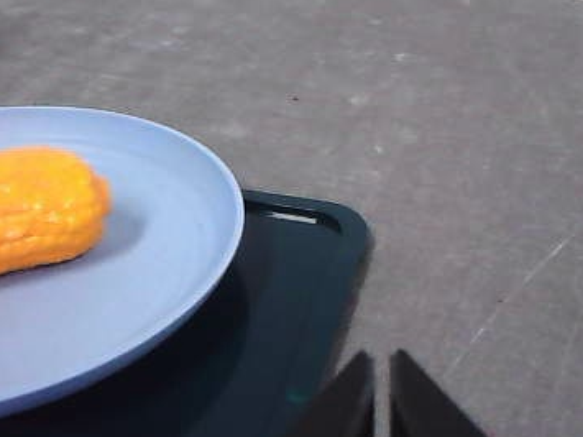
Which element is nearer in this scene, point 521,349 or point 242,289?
point 521,349

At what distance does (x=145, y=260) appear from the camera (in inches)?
12.86

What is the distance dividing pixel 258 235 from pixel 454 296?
0.096 metres

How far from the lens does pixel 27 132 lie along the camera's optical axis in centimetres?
39.0

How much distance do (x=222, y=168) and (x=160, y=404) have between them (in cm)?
11.2

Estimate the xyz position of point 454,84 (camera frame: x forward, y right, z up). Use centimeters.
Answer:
(50.3, 11.2, 9.3)

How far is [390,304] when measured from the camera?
316 mm

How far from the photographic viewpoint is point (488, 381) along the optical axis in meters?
0.280

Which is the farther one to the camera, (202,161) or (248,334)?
(202,161)

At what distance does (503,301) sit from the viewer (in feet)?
1.042

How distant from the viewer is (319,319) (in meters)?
0.300

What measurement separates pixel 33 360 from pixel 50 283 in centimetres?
4.3

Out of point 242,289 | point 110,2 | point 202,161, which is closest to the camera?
point 242,289

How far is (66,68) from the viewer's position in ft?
1.663

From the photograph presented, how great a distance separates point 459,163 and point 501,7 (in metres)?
0.290

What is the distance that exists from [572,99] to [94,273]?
1.101 feet

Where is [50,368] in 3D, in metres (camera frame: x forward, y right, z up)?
(0.276, -0.084, -0.053)

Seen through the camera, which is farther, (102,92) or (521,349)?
(102,92)

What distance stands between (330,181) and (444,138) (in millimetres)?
86

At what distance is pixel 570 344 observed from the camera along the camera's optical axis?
0.296 meters

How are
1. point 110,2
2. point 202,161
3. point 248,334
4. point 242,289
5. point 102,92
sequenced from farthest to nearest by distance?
point 110,2, point 102,92, point 202,161, point 242,289, point 248,334

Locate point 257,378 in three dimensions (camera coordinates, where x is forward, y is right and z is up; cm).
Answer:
(27.9, -1.2, -5.9)

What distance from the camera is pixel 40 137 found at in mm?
391
